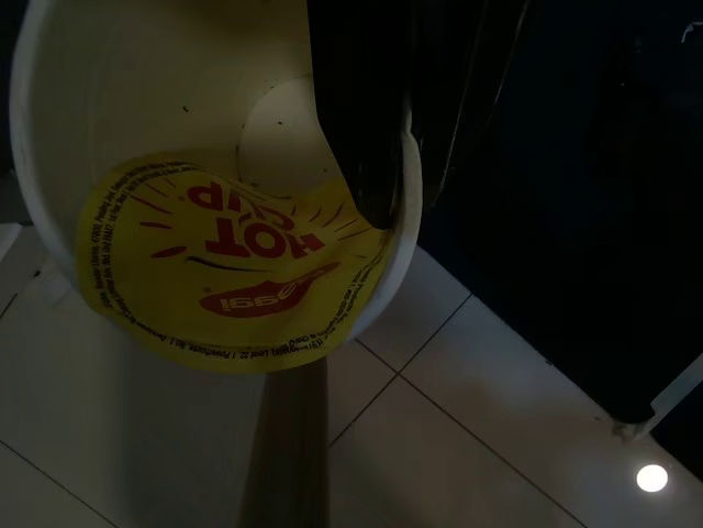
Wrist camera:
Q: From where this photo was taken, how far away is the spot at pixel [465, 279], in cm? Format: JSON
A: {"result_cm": 70.0}
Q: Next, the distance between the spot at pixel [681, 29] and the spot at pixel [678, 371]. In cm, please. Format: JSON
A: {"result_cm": 50.9}
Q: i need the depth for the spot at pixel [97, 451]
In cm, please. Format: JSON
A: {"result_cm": 83.4}
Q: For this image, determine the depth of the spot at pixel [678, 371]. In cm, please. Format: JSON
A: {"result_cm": 69.4}
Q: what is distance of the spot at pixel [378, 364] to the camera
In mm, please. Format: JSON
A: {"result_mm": 741}
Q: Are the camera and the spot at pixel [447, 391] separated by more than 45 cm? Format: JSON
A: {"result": true}
